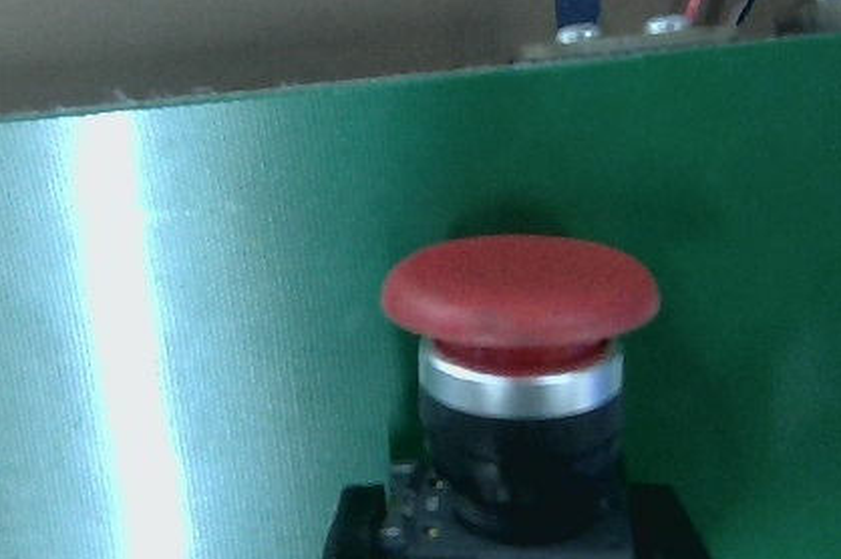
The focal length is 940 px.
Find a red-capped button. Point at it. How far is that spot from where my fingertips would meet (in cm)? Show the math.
Where the fingertips would meet: at (505, 541), depth ≈ 16.0 cm
Red-capped button: at (501, 300), depth ≈ 12.9 cm
Forward = object depth − fingertip depth = 12.9 − 16.0 = -3.1 cm
Right of the fingertips ≈ -0.3 cm
Down from the fingertips ≈ -4.4 cm
Straight-line distance = √(forward² + right² + down²) = √((-3.1)² + (-0.3)² + (-4.4)²) = 5.4 cm
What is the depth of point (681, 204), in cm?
15.1
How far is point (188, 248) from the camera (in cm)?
16.0
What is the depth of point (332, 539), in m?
0.138
